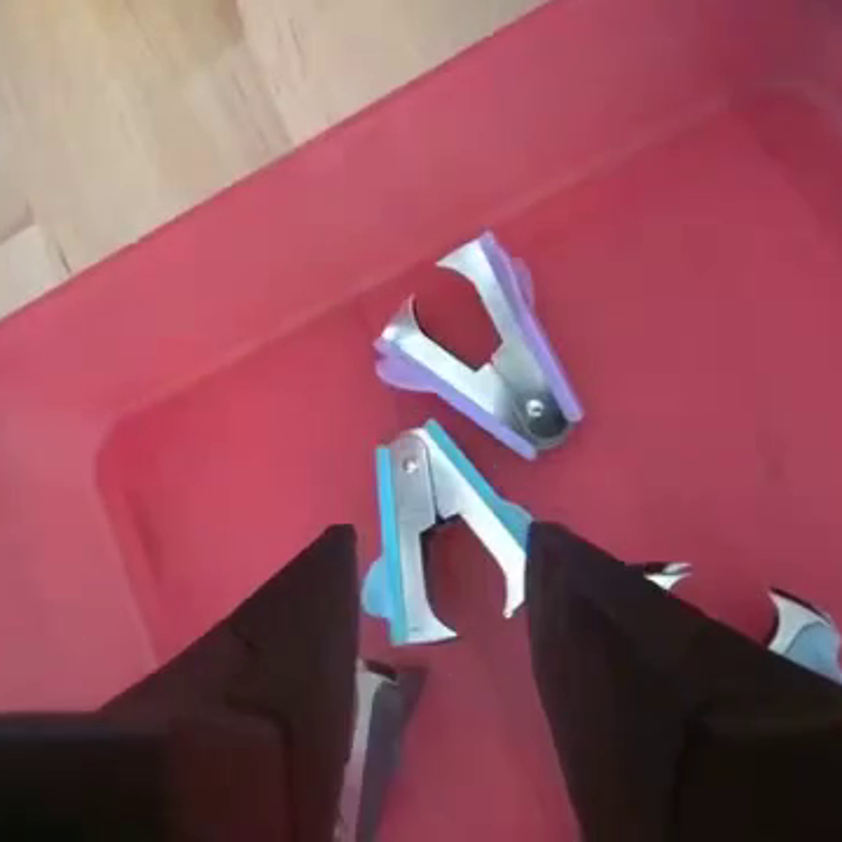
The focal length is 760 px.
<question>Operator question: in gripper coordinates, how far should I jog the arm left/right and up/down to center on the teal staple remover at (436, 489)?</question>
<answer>right by 5 mm, down by 27 mm</answer>
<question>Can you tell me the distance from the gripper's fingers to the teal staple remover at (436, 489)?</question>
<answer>85 mm</answer>
